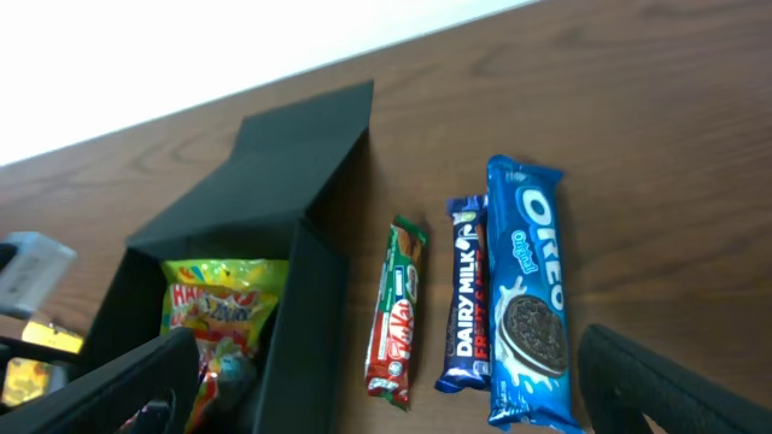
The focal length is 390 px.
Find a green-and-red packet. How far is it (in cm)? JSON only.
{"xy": [390, 349], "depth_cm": 27.1}
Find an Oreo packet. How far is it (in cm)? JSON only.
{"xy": [528, 327], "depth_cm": 22.8}
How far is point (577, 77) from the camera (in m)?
0.358
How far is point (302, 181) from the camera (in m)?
0.352
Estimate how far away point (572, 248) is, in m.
0.283
